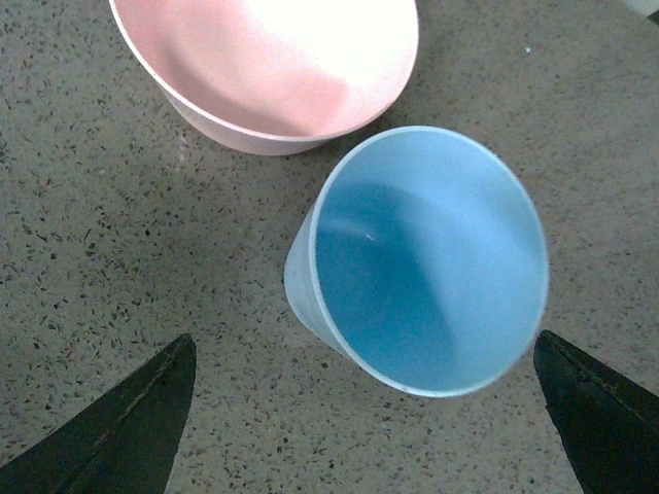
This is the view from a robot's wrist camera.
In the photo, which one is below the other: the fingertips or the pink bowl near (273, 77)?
The fingertips appear below the pink bowl near (273, 77) in the photo.
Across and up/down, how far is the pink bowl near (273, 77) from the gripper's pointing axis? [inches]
Go 1.4 inches left and 1.8 inches up.
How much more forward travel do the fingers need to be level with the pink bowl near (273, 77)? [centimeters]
13.1 centimeters.
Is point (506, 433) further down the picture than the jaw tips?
Yes.
